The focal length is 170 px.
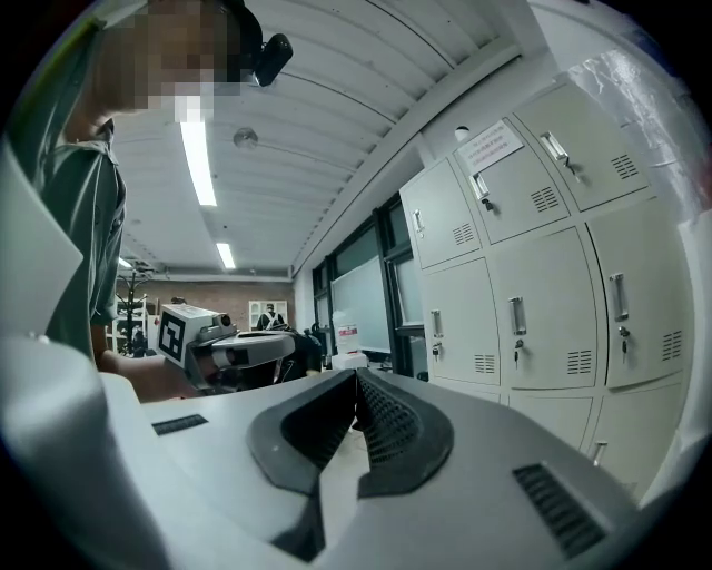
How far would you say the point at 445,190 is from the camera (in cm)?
57.3

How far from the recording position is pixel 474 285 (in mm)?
495

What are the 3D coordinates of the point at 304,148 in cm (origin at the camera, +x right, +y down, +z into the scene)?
(-53.5, -139.2, 137.9)

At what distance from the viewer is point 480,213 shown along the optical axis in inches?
18.43

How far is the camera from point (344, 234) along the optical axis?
8.935ft

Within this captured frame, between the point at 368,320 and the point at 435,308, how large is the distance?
5.642 ft

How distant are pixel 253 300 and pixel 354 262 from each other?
10.399 feet

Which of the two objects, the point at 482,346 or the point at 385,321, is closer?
the point at 482,346

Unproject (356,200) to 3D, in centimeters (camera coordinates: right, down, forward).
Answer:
(-0.9, -107.5, 198.1)

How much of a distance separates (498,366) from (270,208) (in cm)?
285.2

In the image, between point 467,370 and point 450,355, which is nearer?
point 467,370

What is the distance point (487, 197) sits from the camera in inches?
17.25

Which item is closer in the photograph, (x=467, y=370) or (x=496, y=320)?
(x=496, y=320)

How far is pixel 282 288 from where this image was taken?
455.3 cm

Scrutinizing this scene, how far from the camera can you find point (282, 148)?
1.306 m

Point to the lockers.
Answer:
[523,279]

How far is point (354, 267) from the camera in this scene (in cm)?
277.2

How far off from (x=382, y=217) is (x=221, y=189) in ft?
6.859
